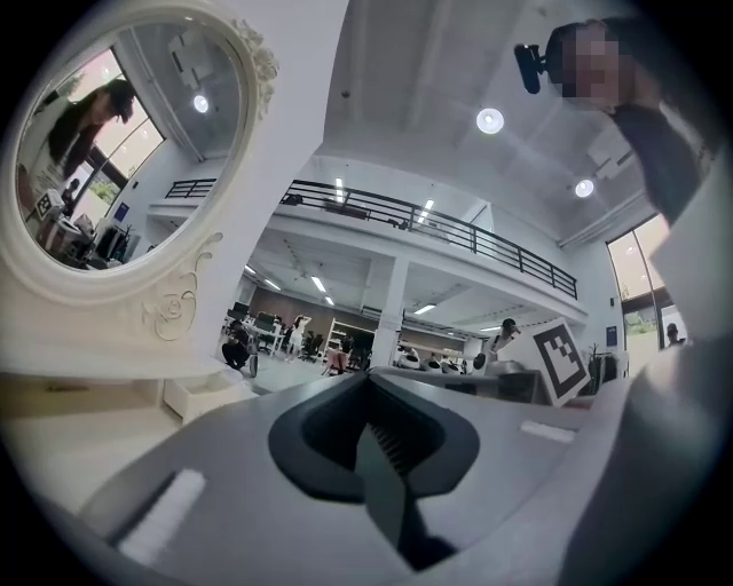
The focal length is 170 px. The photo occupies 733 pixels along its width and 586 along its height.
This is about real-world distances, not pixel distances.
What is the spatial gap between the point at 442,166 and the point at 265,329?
251.44 inches

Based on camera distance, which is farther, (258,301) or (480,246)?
(258,301)

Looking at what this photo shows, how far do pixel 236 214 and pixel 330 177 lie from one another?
5071mm

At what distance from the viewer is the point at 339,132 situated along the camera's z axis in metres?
3.279

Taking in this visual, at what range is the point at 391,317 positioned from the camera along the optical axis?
2.387 m

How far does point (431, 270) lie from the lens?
279.1cm

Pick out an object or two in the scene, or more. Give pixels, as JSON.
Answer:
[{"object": "box", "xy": [202, 394]}, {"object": "mirror", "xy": [125, 150]}]

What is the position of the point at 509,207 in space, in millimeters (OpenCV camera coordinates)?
(3637, -2120, 3377)

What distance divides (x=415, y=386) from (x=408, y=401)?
17mm

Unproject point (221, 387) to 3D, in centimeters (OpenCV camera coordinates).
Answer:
(-35.5, 23.9, 32.2)

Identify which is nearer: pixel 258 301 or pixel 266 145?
pixel 266 145

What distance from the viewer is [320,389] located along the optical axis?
0.261ft

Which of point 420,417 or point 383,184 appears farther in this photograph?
point 383,184

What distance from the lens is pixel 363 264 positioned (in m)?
3.345

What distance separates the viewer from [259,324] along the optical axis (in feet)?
15.228

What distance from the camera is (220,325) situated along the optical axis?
507 mm

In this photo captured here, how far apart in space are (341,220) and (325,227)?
281mm

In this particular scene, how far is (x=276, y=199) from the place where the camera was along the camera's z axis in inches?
25.62
